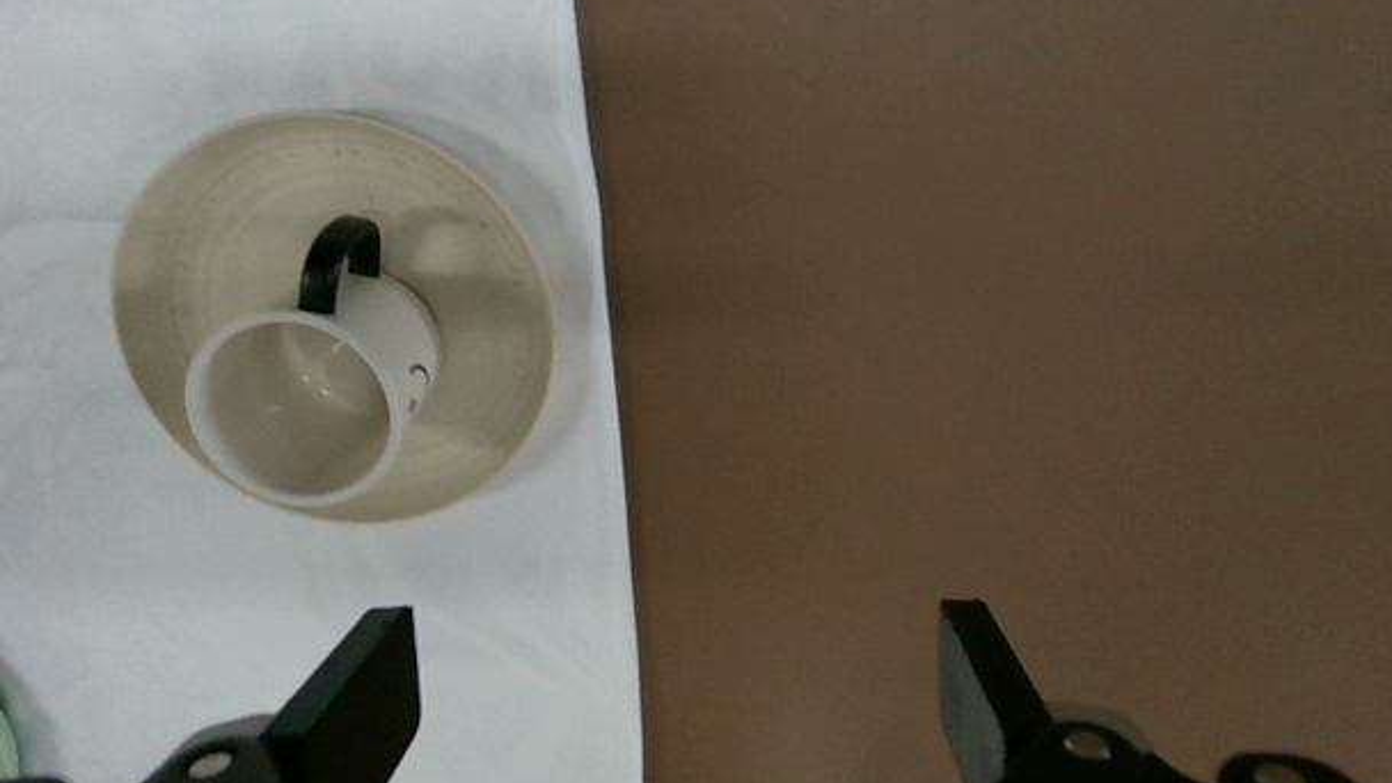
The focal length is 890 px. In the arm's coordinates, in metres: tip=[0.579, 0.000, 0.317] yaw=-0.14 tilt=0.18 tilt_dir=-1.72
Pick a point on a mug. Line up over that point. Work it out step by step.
Mug: at (285, 408)
Spot straight below the gripper: (712, 231)
Gap right in the picture: about -0.231 m
Gap up in the picture: about -0.091 m
Picture right, in the arm's axes = (cos(yaw), sin(yaw)) = (cos(-0.14), sin(-0.14)) = (0.990, -0.140)
Picture up, in the arm's axes = (-sin(yaw), cos(yaw)) = (0.140, 0.990)
Move = gap right * picture right + gap up * picture up = -0.231 * (0.990, -0.140) + (-0.091) * (0.140, 0.990) = (-0.241, -0.058) m
New position = tip + move = (0.579, 0.000) + (-0.241, -0.058) = (0.338, -0.058) m
Length of the move = sqrt((-0.241)^2 + (-0.058)^2) = 0.248 m
Lined up before moving (within 0.02 m)? 0.248 >= 0.02, so no
